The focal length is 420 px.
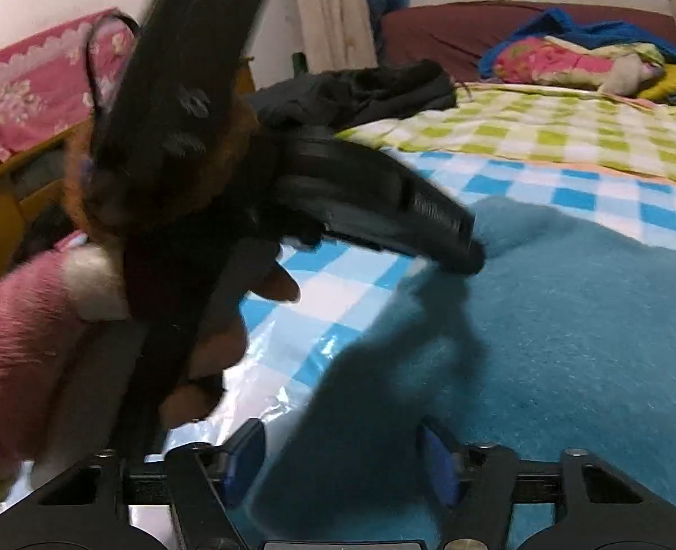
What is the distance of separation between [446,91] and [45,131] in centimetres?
130.2

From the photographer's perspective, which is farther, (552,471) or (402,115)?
(402,115)

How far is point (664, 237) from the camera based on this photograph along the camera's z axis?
0.348m

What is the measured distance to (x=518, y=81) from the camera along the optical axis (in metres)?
1.527

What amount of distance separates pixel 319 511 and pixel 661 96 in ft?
5.893

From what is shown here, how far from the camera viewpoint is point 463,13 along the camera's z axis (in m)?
1.768

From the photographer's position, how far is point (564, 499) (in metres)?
0.063

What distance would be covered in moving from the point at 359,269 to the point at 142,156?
0.285 meters

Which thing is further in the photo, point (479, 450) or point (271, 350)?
point (271, 350)

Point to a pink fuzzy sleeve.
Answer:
(15,363)

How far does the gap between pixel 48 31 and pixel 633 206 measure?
5.835 ft

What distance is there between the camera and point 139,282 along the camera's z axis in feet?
0.384

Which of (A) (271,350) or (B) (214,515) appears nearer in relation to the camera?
(B) (214,515)

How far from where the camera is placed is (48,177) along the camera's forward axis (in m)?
0.975

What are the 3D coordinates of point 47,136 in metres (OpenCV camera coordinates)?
(-1.013, -0.521, 1.173)

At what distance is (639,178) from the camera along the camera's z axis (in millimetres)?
470

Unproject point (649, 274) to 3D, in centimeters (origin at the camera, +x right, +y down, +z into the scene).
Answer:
(17.9, -0.6, 19.5)

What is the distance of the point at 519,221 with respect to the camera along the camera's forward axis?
26.6 cm
